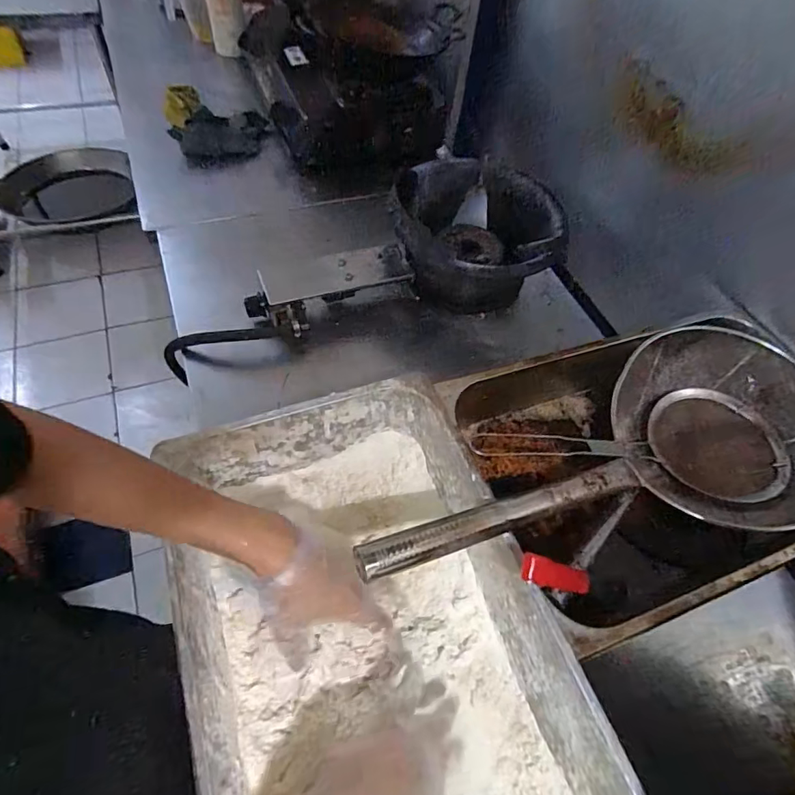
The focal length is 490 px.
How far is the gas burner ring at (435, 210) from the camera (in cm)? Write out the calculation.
Endpoints: (395, 234), (568, 234)
Real size ~ 31.8 cm
Size in the image = 568 - 395 = 173 px
Distance from the camera = focal length * real size / size in the image = 490 * 31.8 / 173 = 90.1 cm
